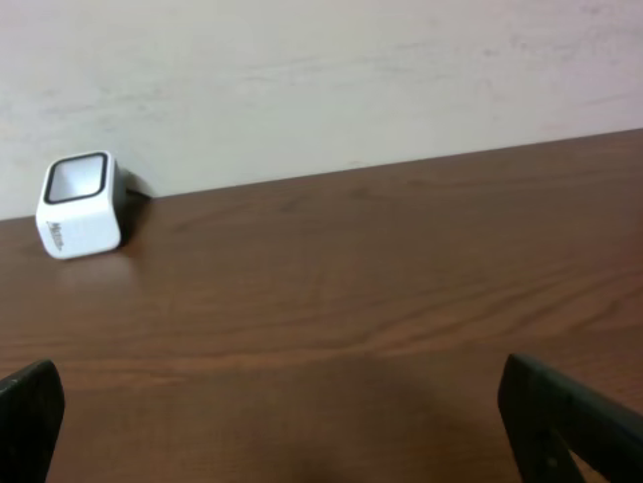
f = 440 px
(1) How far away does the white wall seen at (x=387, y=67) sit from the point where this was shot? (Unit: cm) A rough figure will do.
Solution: About 54 centimeters.
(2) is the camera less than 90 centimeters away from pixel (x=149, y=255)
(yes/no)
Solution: Yes.
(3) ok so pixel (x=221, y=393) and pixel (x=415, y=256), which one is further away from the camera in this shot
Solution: Pixel (x=415, y=256).
